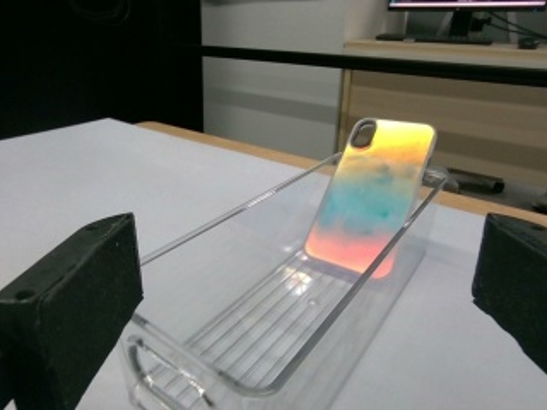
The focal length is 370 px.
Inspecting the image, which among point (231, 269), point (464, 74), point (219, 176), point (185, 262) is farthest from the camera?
point (464, 74)

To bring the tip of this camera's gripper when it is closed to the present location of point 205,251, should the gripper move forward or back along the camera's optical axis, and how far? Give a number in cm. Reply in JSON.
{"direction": "forward", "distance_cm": 11.0}

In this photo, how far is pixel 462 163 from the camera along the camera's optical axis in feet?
4.45

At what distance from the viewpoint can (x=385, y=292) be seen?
222 mm

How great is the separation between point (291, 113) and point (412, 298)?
147.2 cm

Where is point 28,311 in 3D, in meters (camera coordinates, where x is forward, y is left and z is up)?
(0.057, 0.038, -0.017)

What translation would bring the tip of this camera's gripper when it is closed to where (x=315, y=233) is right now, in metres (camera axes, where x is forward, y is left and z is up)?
(0.215, -0.028, -0.018)

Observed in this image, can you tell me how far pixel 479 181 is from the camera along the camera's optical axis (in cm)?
183.5

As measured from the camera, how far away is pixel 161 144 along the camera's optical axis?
1.977ft

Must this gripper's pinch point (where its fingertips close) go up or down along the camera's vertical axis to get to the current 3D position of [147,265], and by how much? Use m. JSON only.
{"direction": "down", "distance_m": 0.024}

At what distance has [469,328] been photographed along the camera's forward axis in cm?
24.3

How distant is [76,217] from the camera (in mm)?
375

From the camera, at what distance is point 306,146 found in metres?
1.68

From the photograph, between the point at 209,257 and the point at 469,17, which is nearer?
the point at 209,257

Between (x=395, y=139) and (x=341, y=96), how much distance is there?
1.26m

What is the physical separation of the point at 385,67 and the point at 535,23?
3.494ft

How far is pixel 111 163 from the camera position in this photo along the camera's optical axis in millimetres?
518

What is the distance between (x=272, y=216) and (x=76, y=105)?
145.5 cm

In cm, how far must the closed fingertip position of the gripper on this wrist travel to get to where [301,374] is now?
6.4

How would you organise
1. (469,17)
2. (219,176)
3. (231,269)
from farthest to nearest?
1. (469,17)
2. (219,176)
3. (231,269)

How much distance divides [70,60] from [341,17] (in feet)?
3.37

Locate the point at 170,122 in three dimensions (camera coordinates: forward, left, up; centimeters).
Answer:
(169.8, 47.4, 38.0)

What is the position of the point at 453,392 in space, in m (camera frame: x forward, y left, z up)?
(0.201, -0.098, -0.102)

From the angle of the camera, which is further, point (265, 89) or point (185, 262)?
point (265, 89)

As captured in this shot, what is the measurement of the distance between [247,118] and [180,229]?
1520mm

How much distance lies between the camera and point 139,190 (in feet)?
1.44

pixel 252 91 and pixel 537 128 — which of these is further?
pixel 252 91
